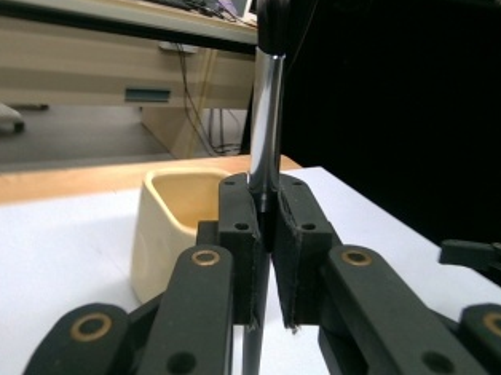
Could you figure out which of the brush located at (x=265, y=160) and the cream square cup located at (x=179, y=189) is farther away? cream square cup
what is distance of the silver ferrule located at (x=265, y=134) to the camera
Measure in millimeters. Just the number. 90
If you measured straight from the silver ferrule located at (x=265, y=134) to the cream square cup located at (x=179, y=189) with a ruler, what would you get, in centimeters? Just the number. 20.9
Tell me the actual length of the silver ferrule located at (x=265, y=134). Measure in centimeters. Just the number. 4.1
